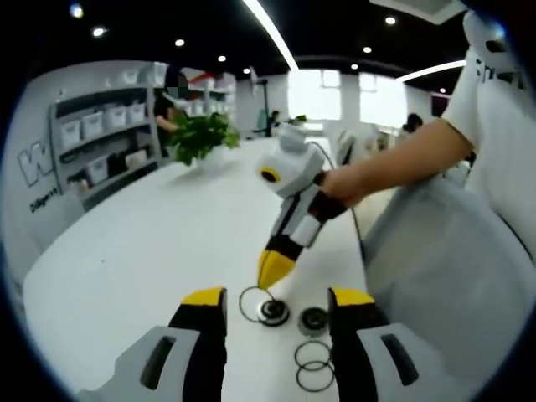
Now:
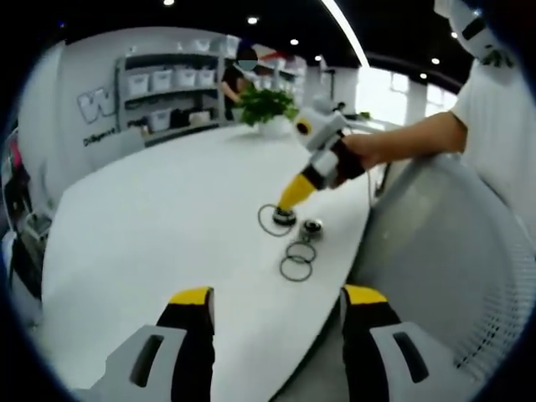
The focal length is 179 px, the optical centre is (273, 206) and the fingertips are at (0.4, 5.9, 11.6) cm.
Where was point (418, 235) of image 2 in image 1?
[422, 285]
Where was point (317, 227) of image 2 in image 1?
[322, 320]
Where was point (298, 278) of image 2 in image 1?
[319, 388]
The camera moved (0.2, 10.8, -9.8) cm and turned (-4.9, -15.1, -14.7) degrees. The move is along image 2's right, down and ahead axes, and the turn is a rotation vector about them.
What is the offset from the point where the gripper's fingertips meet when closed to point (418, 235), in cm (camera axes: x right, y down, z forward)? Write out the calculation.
Same point in image 1: (422, 285)
Lens distortion: too large to triangulate
Depth: about 20.1 cm
Right of the camera: about 21.7 cm
Down from the camera: about 4.4 cm
From the fingertips = (right, down, depth) - fingertips = (21.7, 4.4, 20.1) - (0.4, 5.9, 11.6) = (21.3, -1.5, 8.5) cm
If I closed now, would that point be between the fingertips? no
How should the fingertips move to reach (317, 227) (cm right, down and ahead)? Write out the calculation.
Same point in image 1: (322, 320)
Lens distortion: too large to triangulate
Depth: about 27.7 cm
Right of the camera: about 7.0 cm
Down from the camera: about 3.3 cm
From the fingertips = (right, down, depth) - fingertips = (7.0, 3.3, 27.7) - (0.4, 5.9, 11.6) = (6.6, -2.6, 16.1) cm
If I closed now, would that point be between the fingertips? no
